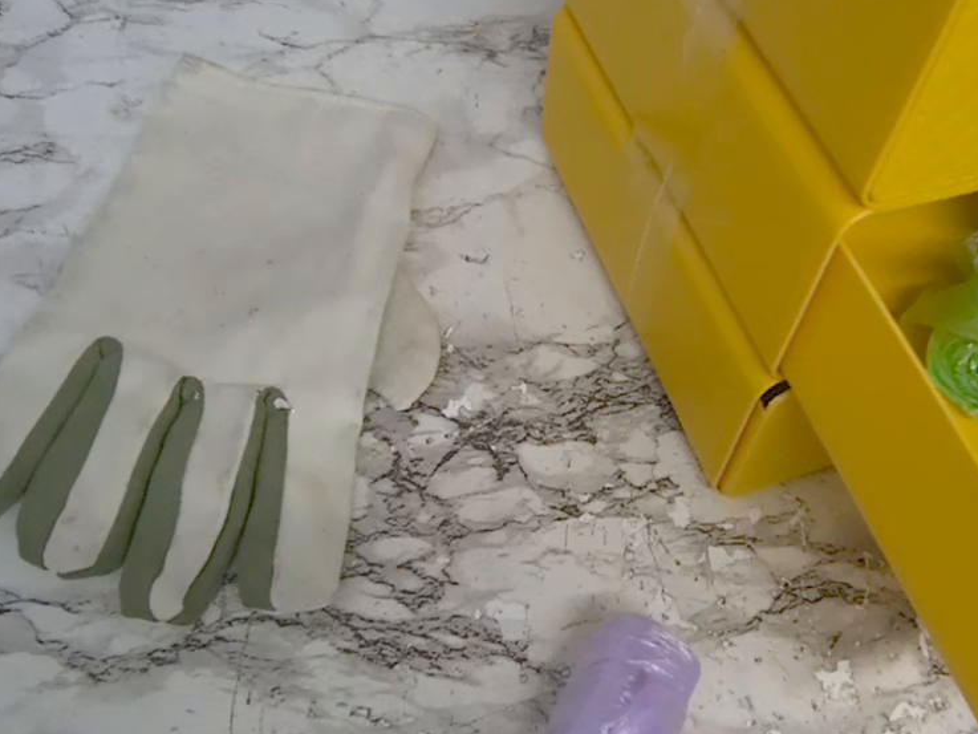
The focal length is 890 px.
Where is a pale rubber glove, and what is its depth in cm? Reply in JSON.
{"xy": [163, 420], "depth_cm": 33.8}
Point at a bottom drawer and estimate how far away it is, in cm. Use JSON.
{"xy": [739, 414], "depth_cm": 32.1}
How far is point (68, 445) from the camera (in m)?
0.329
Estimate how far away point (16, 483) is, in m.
0.320
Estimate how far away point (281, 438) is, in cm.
34.0
